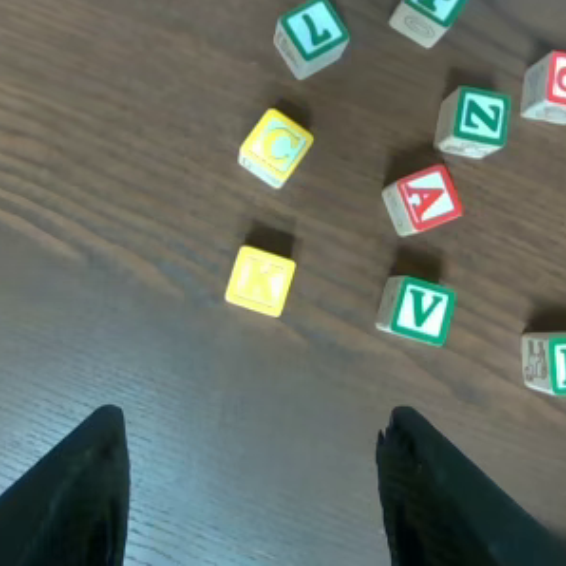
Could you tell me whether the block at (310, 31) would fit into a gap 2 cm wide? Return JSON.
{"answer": false}
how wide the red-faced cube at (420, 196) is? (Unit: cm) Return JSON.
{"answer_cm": 3.6}
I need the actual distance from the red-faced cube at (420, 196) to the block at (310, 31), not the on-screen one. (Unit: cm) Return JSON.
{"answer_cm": 10.7}
